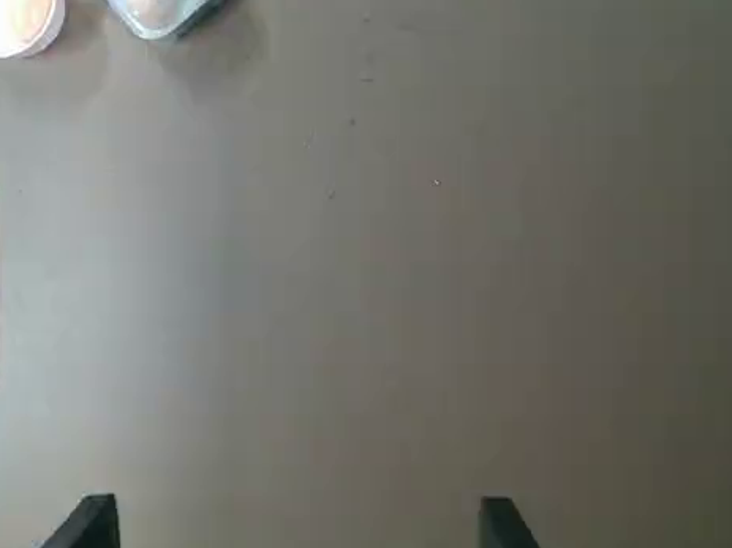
What's the camera's distance to the point at (182, 384)?
Options: 38.4 centimeters | 62.4 centimeters | 101.5 centimeters
62.4 centimeters
If you measured straight from the point at (193, 196) to the point at (535, 27) with a ruler, what would you get?
Options: 37.1 centimeters | 62.8 centimeters
37.1 centimeters
i need the depth for the point at (309, 152)
Options: 103.1 centimeters | 60.6 centimeters
60.6 centimeters
Let me know the depth of the point at (372, 232).
Options: 133.3 centimeters | 61.6 centimeters
61.6 centimeters
What is the distance between the point at (309, 152) and the point at (182, 384), measured point to point?
Options: 27.1 centimeters | 15.5 centimeters | 47.4 centimeters | 8.9 centimeters
27.1 centimeters
What's the depth to the point at (383, 452)?
Options: 63.9 centimeters | 14.0 centimeters | 29.9 centimeters | 136.5 centimeters
63.9 centimeters
